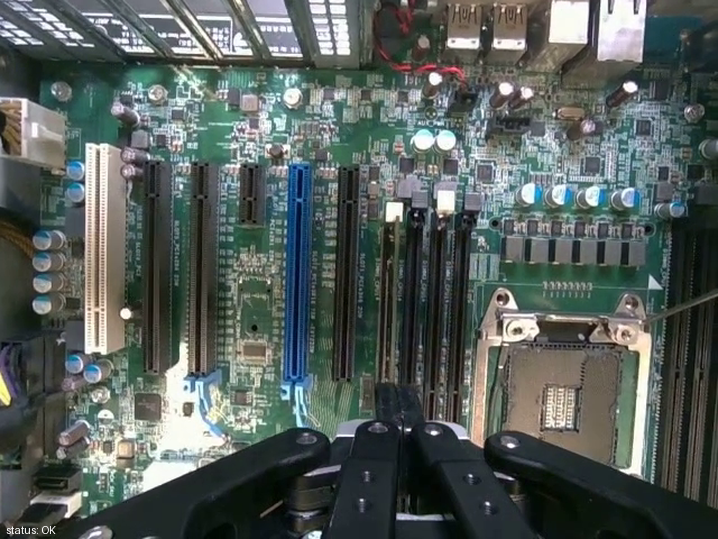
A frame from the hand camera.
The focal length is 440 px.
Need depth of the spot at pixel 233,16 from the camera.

Roughly 151 millimetres.

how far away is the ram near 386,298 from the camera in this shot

Roughly 188 millimetres.

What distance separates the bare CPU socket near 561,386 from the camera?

Roughly 189 millimetres.

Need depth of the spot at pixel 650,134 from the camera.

Roughly 184 millimetres.

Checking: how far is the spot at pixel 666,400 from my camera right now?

Roughly 189 millimetres.

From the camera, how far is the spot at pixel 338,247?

Roughly 186 millimetres.

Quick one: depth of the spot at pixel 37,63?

Roughly 184 millimetres.

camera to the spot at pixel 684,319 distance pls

Roughly 187 millimetres.

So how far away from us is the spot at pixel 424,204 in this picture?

Roughly 168 millimetres.

